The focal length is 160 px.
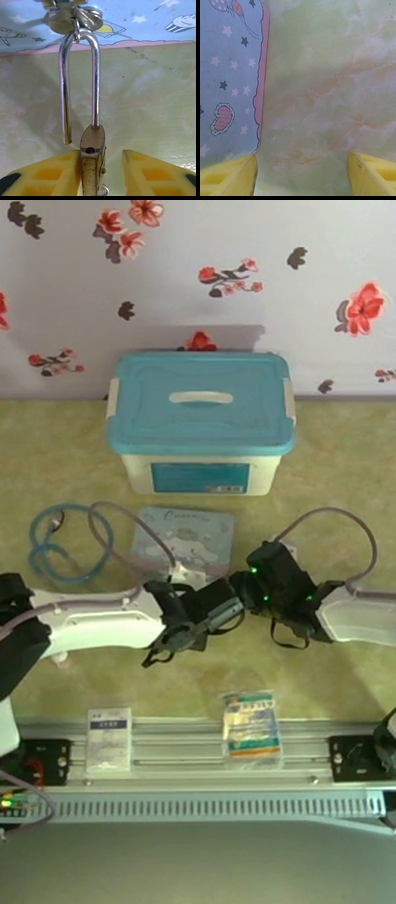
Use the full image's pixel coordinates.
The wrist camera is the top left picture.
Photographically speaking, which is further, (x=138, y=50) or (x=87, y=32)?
(x=138, y=50)

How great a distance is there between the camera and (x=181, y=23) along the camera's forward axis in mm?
76

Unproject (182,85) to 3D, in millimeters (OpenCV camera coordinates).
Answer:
(54, -8, 102)

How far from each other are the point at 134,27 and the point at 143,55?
3.1cm

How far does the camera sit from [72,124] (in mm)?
111

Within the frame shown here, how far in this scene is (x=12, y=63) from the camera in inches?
4.64

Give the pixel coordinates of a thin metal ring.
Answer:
(105,189)

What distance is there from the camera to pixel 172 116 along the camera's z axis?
0.335ft

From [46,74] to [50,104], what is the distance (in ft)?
0.070

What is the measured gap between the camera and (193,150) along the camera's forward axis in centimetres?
10.0

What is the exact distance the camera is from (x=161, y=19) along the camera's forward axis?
0.232 ft

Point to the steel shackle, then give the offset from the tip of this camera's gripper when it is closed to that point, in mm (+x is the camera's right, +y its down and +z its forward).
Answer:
(79,81), offset (-15, -41, 16)

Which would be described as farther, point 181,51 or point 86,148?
point 181,51

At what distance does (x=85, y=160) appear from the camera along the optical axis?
7.6cm

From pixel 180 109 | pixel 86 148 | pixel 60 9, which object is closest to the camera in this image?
pixel 60 9

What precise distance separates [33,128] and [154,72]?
0.093 metres

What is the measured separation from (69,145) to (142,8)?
0.301 ft

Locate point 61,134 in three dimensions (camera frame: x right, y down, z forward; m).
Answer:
(-0.026, 0.026, 0.112)

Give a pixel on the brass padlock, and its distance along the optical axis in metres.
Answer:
(92, 157), 0.075 metres

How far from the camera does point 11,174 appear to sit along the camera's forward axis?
0.065 meters
